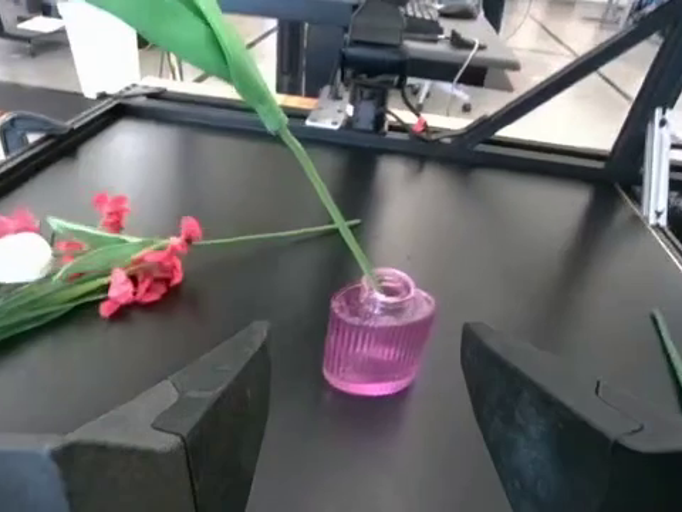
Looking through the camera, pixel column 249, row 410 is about 84 mm away.
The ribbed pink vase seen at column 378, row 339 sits 281 mm from the camera.
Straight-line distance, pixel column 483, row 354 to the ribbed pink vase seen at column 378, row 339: 189 mm.
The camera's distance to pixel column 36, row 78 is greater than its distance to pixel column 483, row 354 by 3005 mm.
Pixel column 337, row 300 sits 290 mm from the camera.
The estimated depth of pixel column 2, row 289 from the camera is 346 mm.
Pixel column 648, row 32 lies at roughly 549 mm from the camera.
